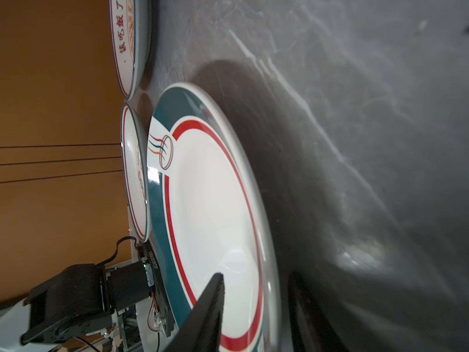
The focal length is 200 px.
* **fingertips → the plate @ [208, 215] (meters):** 0.070
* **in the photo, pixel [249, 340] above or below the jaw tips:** below
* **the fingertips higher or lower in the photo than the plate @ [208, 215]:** lower
